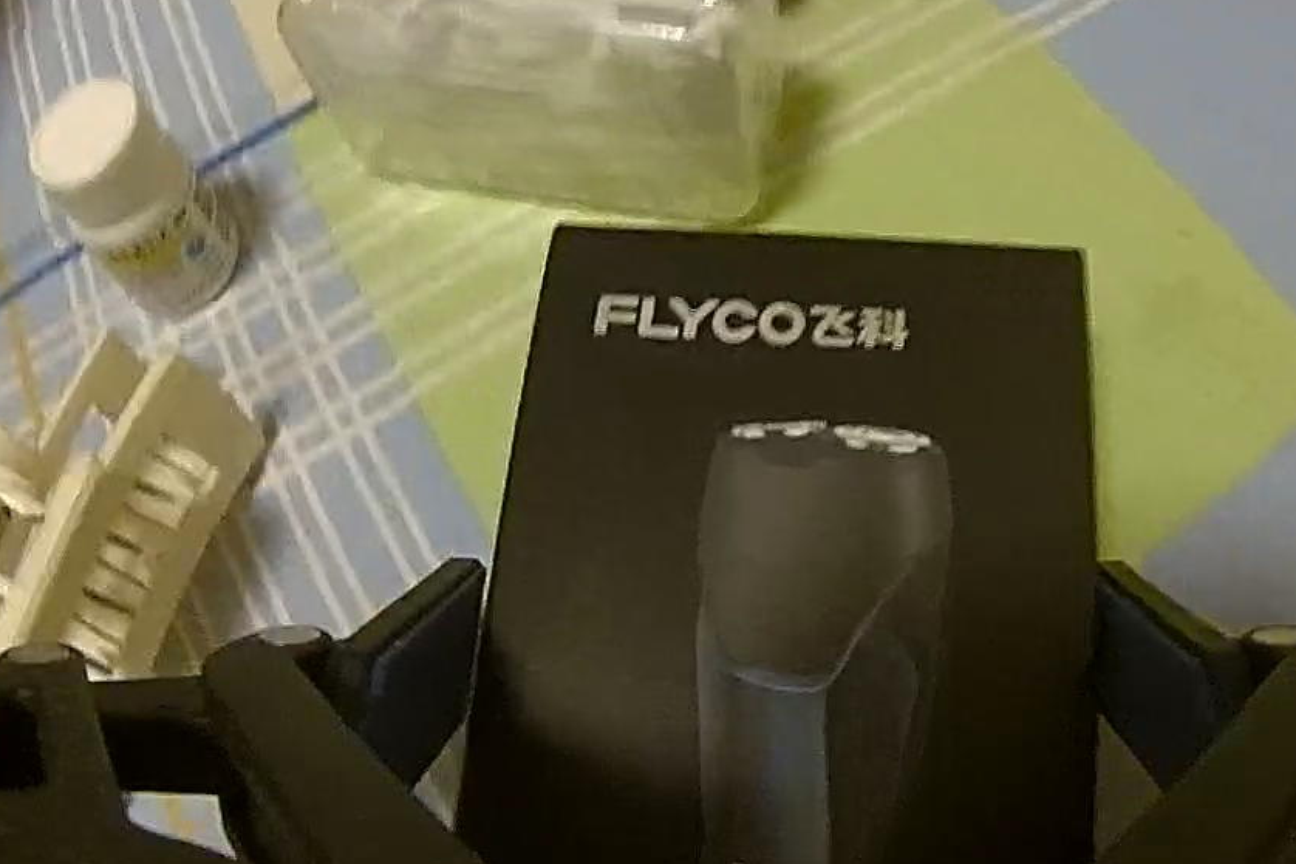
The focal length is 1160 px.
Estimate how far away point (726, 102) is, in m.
0.189
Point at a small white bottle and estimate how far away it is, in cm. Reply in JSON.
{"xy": [107, 166], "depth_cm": 17.6}
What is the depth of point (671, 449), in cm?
14.4
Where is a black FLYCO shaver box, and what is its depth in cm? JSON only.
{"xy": [786, 640], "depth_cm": 13.1}
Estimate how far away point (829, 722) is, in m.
0.126
